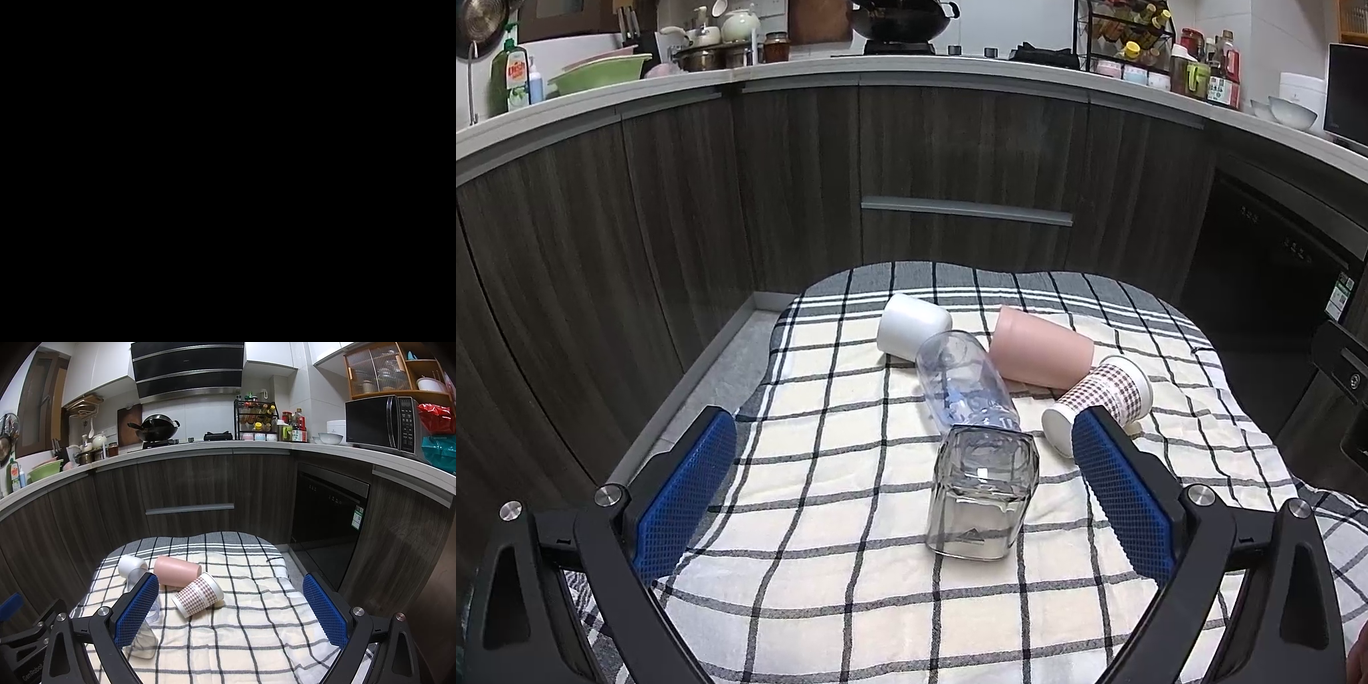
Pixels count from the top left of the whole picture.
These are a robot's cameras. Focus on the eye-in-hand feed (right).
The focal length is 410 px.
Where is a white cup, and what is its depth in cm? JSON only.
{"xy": [912, 326], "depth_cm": 41.5}
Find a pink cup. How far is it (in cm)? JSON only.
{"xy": [1042, 350], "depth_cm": 38.5}
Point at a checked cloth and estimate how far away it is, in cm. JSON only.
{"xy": [842, 559], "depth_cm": 24.8}
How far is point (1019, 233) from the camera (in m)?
1.108
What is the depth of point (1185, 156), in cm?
89.3
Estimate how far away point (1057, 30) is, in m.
1.240
